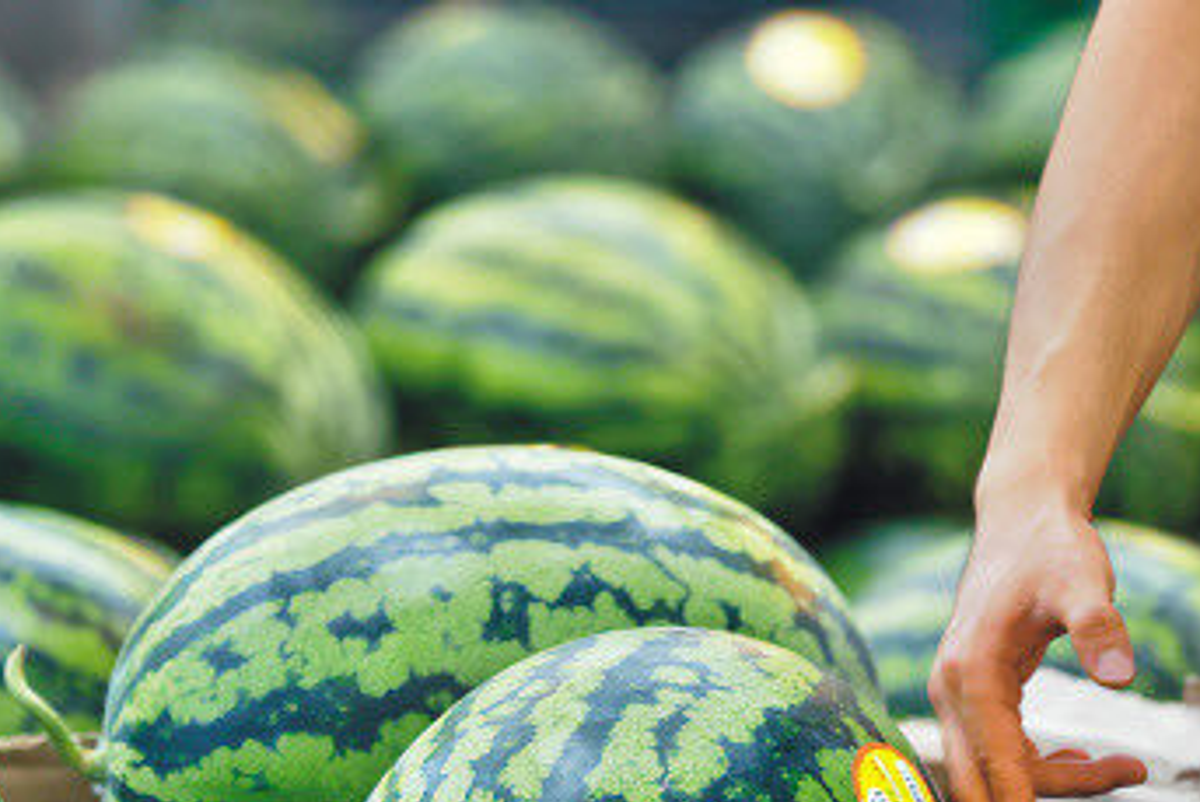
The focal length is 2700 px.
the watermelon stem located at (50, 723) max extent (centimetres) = 6.3
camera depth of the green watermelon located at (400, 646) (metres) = 1.035
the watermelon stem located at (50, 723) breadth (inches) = 0.4
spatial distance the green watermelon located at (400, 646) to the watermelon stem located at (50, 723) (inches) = 6.0
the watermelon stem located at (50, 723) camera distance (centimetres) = 108.0
